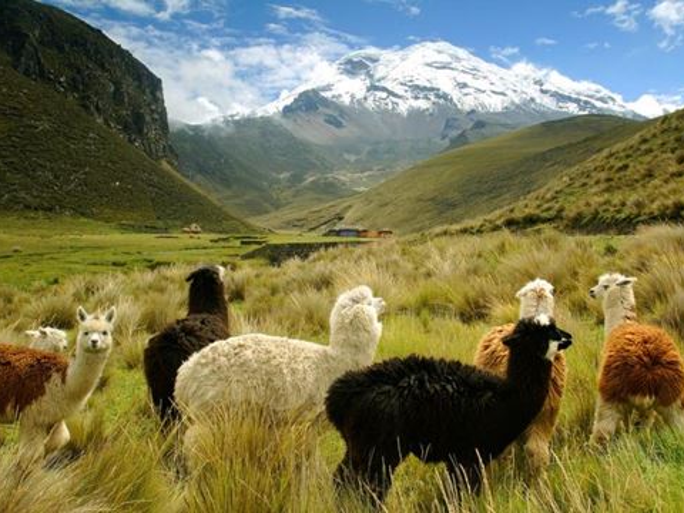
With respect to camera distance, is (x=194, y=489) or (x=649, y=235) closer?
(x=194, y=489)

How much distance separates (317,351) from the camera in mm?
4192

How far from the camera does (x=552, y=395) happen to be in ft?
11.9

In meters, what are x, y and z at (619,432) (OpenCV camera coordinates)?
(1.88, 1.19, 3.80)

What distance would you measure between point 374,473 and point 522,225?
74.4 feet

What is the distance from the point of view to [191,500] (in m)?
2.75

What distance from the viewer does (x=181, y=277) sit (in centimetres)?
1704

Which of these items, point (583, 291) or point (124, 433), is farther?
point (583, 291)

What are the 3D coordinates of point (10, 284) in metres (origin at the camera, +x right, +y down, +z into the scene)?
(-12.83, 1.08, 22.48)

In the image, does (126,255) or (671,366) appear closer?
(671,366)

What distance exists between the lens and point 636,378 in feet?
11.8

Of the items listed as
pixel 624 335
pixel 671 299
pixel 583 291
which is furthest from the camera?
pixel 583 291

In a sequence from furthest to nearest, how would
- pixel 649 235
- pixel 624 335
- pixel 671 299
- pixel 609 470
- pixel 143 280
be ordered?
pixel 143 280
pixel 649 235
pixel 671 299
pixel 624 335
pixel 609 470

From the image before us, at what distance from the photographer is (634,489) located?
8.05 feet

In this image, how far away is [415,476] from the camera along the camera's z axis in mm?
3415

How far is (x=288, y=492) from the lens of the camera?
2938 mm

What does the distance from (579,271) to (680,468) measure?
6485 mm

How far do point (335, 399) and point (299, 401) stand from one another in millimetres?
939

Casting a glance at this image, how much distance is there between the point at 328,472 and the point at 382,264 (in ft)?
38.3

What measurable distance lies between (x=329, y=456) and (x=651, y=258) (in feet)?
23.6

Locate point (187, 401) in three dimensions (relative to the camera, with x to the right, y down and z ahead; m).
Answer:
(-1.08, 1.01, 4.00)

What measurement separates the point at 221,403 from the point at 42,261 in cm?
3596

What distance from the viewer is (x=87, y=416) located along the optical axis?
492cm
